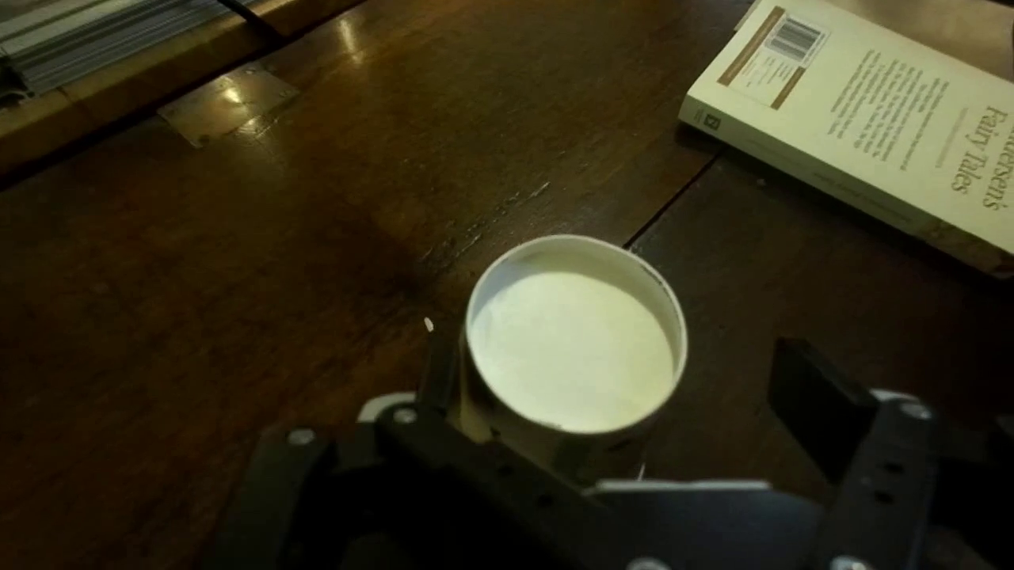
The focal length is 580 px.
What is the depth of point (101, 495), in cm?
23.9
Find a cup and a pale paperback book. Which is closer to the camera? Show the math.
Cup: pixel (572, 351), depth ≈ 14.9 cm
Pale paperback book: pixel (832, 97), depth ≈ 34.5 cm
Depths: 14.9 < 34.5
Closer to the camera: cup
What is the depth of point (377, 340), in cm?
28.0
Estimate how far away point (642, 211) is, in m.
0.325
